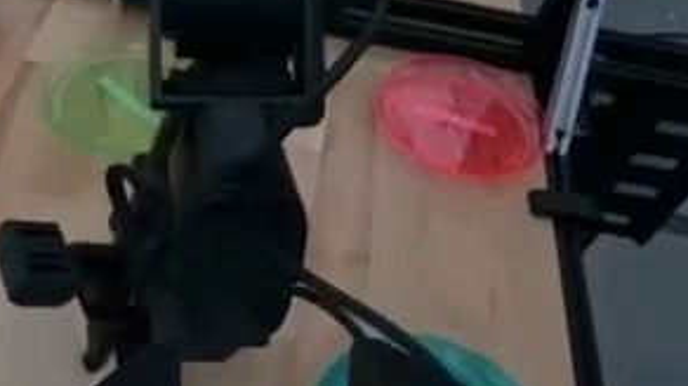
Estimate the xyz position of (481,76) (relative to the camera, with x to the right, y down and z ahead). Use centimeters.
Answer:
(12.9, -11.2, 78.8)

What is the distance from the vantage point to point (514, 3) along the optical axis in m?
0.895

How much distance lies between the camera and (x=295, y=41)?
0.362 m

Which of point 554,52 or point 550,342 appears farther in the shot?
point 554,52

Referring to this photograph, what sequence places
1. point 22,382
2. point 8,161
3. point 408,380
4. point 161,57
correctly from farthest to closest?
point 8,161, point 22,382, point 161,57, point 408,380

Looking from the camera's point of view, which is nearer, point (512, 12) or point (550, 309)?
point (550, 309)

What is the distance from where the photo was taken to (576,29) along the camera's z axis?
2.448ft

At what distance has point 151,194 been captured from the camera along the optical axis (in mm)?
377

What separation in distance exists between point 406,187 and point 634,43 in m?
0.330

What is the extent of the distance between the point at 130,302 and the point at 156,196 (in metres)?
0.078

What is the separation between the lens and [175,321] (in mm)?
345

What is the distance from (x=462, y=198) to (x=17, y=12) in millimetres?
453

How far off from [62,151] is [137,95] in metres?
0.096

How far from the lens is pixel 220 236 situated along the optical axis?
1.054 ft

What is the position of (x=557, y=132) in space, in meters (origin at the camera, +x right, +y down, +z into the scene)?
(0.190, -0.053, 0.747)

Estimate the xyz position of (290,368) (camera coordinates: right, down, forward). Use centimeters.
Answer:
(-3.7, 12.0, 51.8)

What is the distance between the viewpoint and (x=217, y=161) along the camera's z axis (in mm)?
314

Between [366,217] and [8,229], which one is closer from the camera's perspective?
[8,229]

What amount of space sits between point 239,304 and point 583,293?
36.9cm

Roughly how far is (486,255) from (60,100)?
1.254 feet

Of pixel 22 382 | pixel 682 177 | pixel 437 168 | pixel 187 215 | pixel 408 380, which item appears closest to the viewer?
pixel 408 380

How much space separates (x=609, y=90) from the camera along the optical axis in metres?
0.821

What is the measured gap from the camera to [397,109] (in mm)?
729
